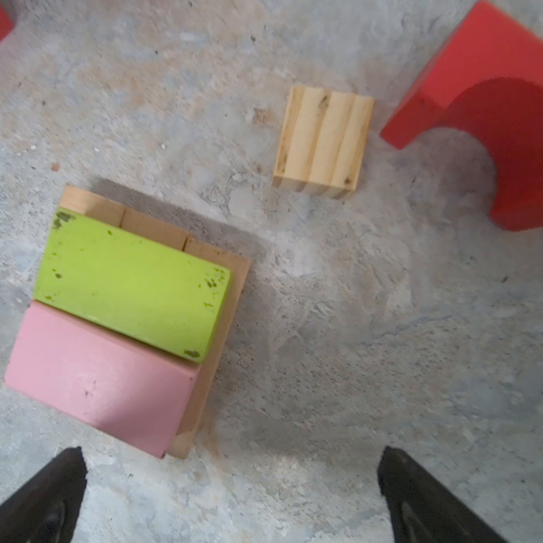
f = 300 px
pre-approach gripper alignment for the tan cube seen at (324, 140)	3.4 cm right, then 8.4 cm up
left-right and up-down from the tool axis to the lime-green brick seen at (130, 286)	3.1 cm left, then 4.5 cm up
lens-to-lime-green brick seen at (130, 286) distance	9.8 cm
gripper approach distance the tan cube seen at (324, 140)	5.4 cm
